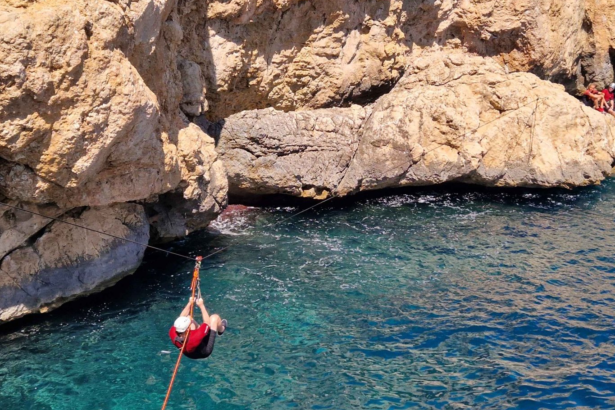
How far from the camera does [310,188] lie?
54.5 ft

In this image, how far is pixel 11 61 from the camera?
9040 millimetres

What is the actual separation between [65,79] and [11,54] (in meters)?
0.89

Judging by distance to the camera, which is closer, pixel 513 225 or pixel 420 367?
pixel 420 367

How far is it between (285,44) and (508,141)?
6.76 m

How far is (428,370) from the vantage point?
1031cm

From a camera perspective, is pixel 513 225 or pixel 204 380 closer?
pixel 204 380

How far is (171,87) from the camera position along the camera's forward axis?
527 inches

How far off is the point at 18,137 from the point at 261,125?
7.45 m

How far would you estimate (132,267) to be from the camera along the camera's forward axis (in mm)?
13301

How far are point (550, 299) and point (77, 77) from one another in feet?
32.1

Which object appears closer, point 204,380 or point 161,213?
point 204,380

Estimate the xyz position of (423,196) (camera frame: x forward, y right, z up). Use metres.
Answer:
(17.66, 3.36, 0.23)

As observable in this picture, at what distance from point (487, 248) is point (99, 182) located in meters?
8.88

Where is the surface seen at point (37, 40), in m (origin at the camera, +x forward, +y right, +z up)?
(9.22, -4.04, 2.46)

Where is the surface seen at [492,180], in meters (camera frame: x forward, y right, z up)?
(17.21, 5.21, 0.70)

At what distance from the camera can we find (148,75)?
1230 centimetres

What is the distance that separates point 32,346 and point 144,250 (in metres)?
3.22

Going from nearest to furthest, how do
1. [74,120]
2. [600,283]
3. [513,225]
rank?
[74,120]
[600,283]
[513,225]

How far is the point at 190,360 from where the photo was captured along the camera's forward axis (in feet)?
35.3

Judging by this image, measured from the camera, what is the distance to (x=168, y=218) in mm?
14656

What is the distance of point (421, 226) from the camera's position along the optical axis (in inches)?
624

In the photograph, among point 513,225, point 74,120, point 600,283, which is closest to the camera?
point 74,120
